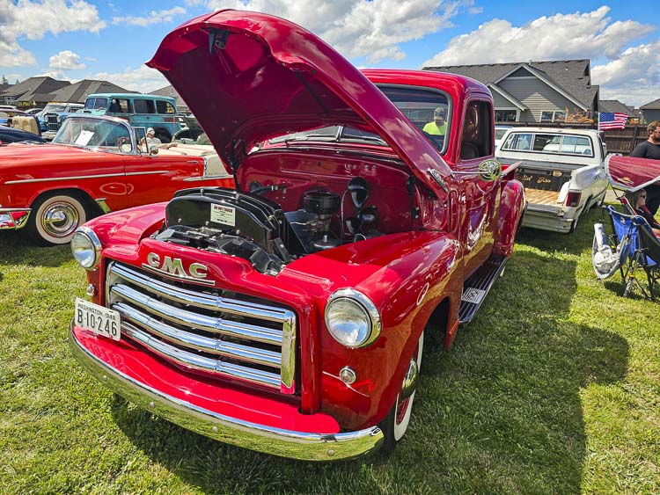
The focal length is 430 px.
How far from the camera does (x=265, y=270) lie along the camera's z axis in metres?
2.04

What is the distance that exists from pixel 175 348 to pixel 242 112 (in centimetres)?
175

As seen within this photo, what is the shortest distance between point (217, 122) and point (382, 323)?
83.5 inches

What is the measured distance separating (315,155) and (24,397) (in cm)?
240

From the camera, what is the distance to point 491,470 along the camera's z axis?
2.28m

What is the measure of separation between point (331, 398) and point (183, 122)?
54.3ft

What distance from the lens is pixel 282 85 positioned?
8.81ft

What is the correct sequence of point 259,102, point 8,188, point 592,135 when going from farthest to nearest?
point 592,135
point 8,188
point 259,102

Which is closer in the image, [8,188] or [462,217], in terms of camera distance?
[462,217]

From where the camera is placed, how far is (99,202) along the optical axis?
5531mm

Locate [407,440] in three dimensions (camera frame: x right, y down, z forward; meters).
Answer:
(0.44, 1.09, 2.44)

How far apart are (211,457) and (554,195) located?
6.94 meters

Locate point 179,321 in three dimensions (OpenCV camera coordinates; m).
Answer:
(-0.70, 0.35, 2.03)

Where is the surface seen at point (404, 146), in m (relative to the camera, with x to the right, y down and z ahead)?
(0.39, -0.53, 2.26)

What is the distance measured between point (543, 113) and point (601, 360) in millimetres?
26058

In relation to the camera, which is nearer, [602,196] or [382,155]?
[382,155]

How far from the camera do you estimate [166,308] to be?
2.08m

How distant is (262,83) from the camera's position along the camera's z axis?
270cm

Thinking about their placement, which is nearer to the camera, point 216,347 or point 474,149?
point 216,347

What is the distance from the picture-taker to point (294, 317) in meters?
1.83

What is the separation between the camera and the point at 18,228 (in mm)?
4945

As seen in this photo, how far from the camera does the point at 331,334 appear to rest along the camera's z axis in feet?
5.95

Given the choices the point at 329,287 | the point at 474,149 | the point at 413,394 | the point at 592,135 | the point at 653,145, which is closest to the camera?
the point at 329,287
